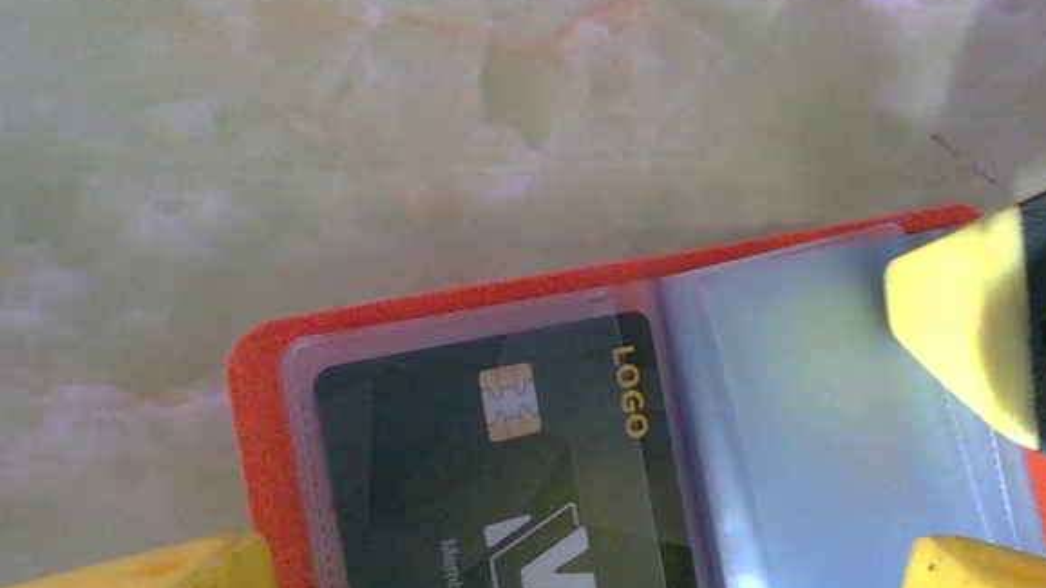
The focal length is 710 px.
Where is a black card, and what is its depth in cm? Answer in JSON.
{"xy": [509, 505], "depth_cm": 11.1}
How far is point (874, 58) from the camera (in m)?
0.15
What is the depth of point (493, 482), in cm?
11.1
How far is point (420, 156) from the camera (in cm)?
12.7
